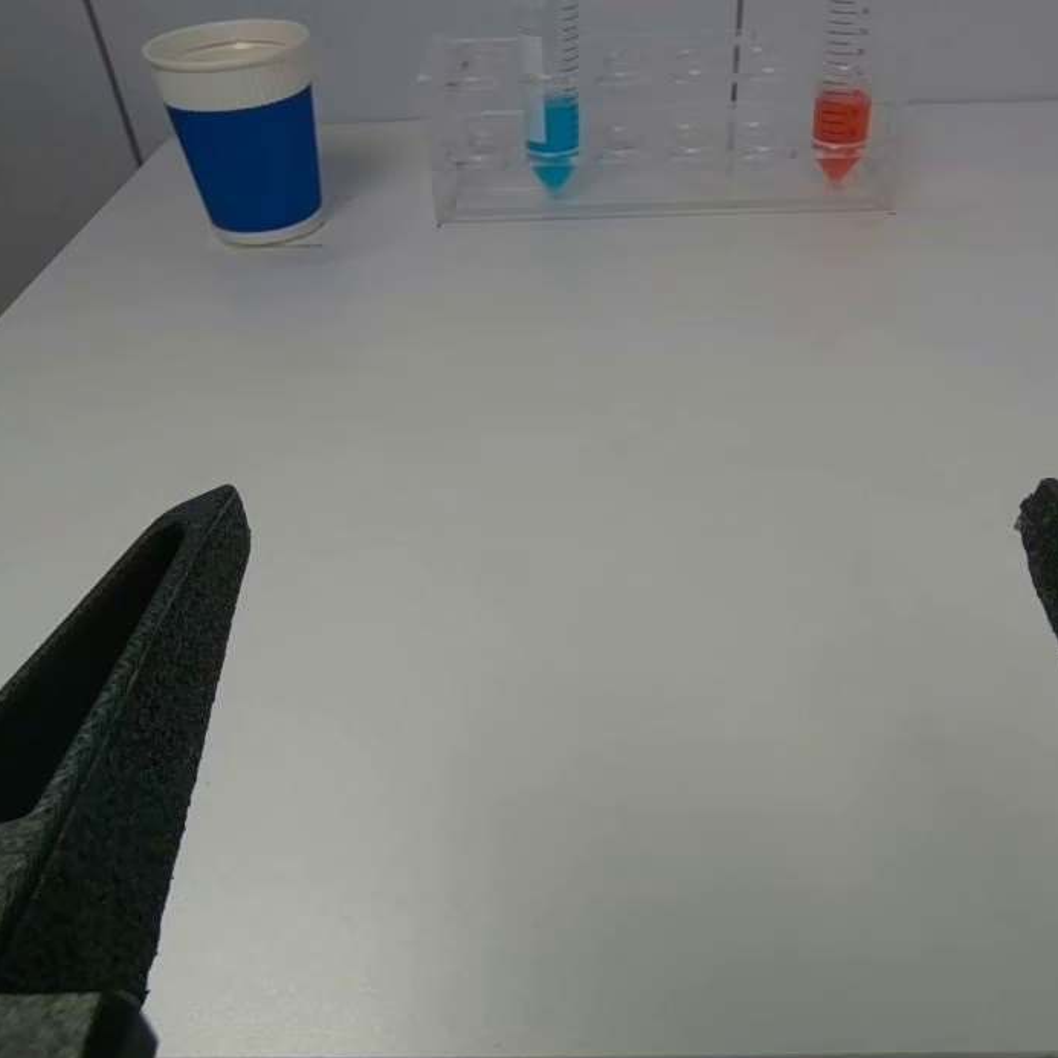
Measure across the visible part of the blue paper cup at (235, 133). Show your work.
Real size ~ 6.6 cm
Endpoints: (178, 138), (315, 127)
Apparent size = sqrt((315 - 178)**2 + (138 - 127)**2) = 137 px
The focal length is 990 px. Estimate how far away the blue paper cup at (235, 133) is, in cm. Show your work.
Depth = focal length * real size / apparent size = 990 * 6.6 / 137 = 47.7 cm
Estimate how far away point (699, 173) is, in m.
0.55
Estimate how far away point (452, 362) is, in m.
0.42
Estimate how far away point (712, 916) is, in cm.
23.2
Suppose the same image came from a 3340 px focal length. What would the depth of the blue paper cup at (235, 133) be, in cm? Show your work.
Depth = focal length * real size / apparent size = 3340 * 6.6 / 137 = 160.9 cm
